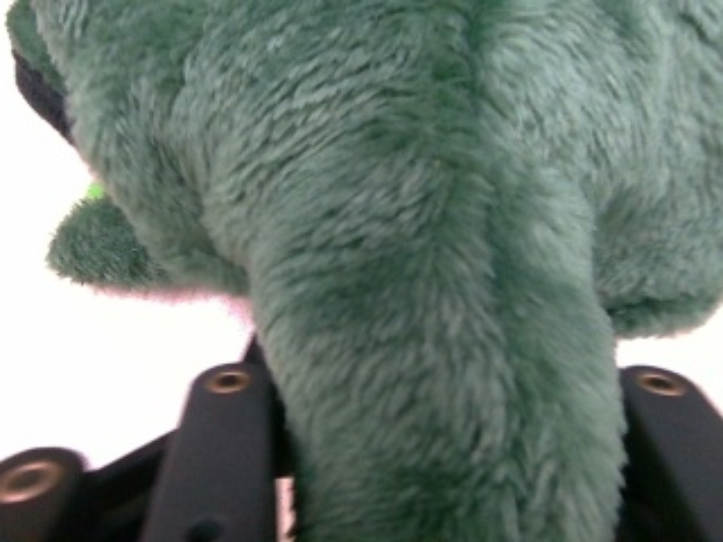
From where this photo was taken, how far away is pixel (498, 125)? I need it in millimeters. About 72 millimeters.
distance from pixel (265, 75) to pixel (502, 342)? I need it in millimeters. About 53 millimeters.
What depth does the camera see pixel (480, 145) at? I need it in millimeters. About 70 millimeters.
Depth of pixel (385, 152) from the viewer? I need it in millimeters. About 70 millimeters.
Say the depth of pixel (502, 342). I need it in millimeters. About 63 millimeters.
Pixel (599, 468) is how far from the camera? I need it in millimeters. About 61 millimeters.
